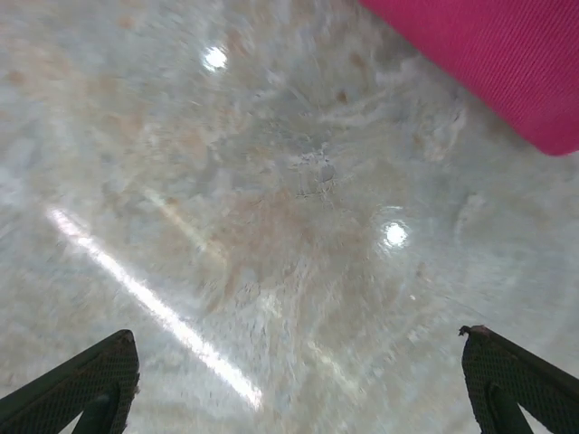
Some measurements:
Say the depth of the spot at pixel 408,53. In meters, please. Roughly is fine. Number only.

0.16

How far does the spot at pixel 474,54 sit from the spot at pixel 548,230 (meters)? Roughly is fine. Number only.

0.09

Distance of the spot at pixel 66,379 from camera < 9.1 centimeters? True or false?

true

